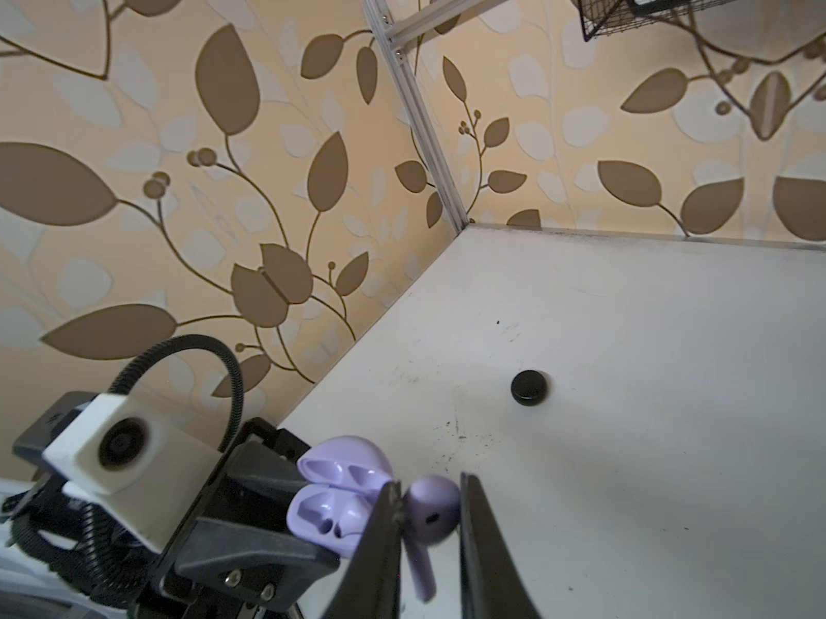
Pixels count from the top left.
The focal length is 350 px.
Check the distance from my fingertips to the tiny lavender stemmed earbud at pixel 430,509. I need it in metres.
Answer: About 0.004 metres
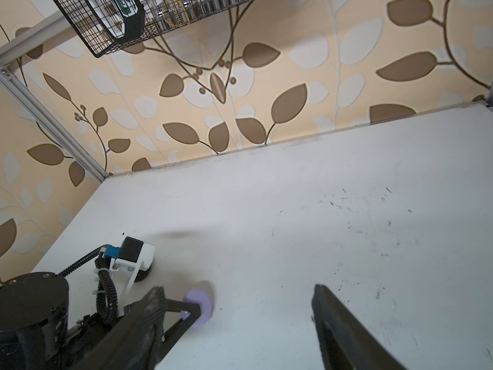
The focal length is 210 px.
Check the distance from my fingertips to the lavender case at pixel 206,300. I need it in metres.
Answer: About 0.280 metres
